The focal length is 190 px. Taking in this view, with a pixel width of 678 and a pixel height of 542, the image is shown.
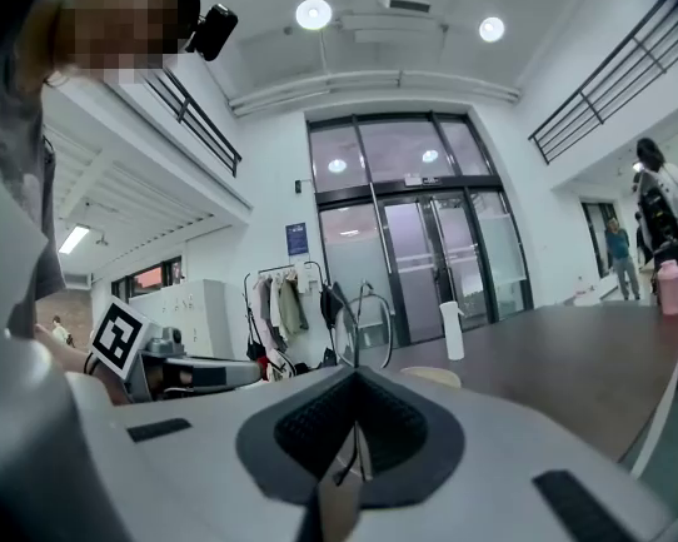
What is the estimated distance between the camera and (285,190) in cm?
278.1

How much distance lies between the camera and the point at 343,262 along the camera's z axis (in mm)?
2852

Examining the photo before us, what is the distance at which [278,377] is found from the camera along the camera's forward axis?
6.568 feet

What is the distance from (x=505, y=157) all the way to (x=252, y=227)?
4.619m

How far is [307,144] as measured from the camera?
9.454 ft

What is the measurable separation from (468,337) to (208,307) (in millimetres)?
2853

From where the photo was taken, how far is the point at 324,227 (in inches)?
115.85

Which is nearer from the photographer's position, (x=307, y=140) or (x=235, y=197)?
(x=235, y=197)

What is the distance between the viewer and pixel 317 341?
2.415 metres

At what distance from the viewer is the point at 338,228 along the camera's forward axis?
2.920 m

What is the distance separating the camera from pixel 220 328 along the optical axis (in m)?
2.446

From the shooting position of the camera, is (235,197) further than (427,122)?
No

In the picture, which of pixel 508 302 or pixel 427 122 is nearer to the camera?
pixel 508 302

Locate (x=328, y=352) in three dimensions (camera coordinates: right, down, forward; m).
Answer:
(-0.140, 0.998, 2.201)

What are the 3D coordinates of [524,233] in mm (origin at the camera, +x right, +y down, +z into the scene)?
(3136, -669, 2322)

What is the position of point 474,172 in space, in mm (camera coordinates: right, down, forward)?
(2542, -1915, 2835)

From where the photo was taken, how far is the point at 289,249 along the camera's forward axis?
8.682 ft

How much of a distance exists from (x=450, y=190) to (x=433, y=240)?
3.297 feet

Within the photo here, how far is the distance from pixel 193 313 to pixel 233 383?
2852 mm

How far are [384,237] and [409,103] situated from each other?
289.8cm

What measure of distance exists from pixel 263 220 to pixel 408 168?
102.20 inches
